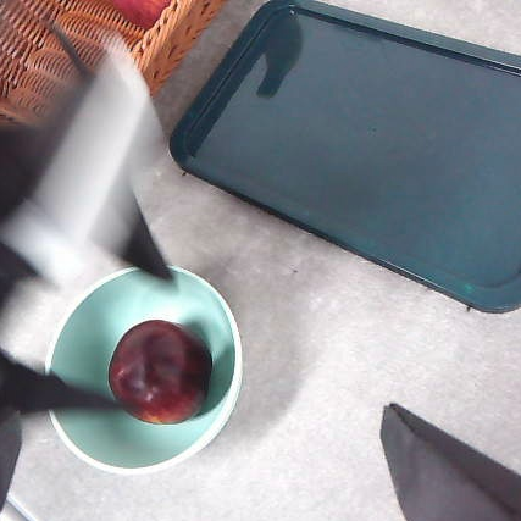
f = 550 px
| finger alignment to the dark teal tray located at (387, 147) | Right: 0.12 m / up: 0.03 m |
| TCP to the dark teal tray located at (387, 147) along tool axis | 0.27 m |
